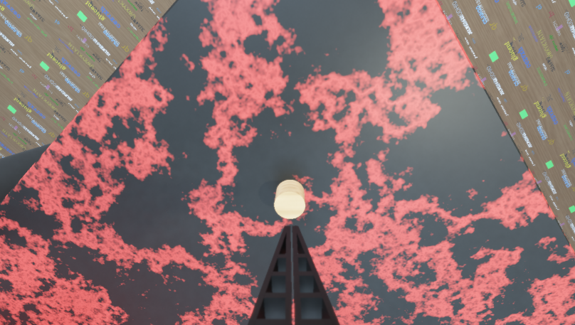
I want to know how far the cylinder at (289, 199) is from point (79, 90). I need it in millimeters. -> 1380 mm
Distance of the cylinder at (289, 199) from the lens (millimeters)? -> 194 mm
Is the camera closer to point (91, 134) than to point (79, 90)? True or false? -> true
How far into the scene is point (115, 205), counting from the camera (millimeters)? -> 227 mm
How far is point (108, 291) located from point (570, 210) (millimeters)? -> 1872 mm
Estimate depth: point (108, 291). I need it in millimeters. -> 264 mm
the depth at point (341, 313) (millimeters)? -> 264 mm
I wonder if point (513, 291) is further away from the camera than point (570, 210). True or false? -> false
